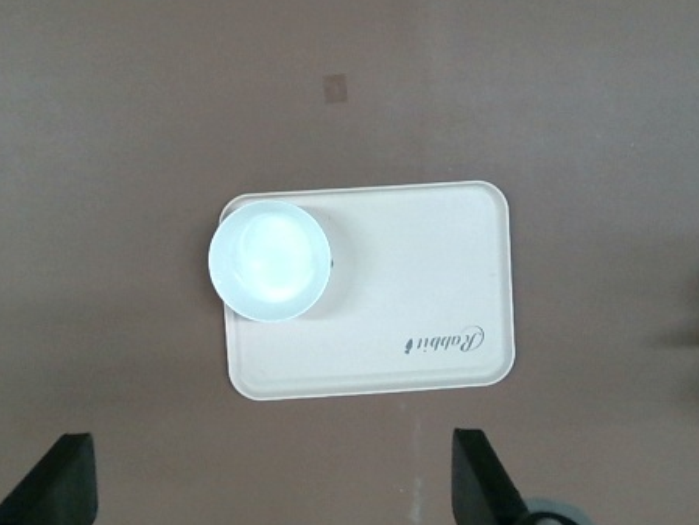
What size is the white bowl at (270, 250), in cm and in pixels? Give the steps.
Physical span ≈ 12.0 cm
Edge pixels: (209, 261), (330, 261)
Apparent span = 330 - 209 = 121 px
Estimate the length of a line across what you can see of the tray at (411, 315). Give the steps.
Physical span ≈ 21.8 cm
Edge pixels: (362, 189), (373, 392)
Apparent span = sqrt((373 - 362)^2 + (392 - 189)^2) = 203 px
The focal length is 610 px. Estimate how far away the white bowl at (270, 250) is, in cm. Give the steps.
Distance = focal length * physical span / apparent span = 610 * 12.0 / 121 = 60.5 cm
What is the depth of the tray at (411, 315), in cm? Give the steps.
Distance = focal length * physical span / apparent span = 610 * 21.8 / 203 = 65.5 cm
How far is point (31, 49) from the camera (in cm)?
62.8
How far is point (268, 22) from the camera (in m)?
0.632
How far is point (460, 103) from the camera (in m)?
0.639
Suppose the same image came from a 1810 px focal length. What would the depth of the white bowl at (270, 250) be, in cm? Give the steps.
Distance = focal length * physical span / apparent span = 1810 * 12.0 / 121 = 179.5 cm
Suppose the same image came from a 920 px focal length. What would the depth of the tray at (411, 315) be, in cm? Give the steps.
Distance = focal length * physical span / apparent span = 920 * 21.8 / 203 = 98.8 cm
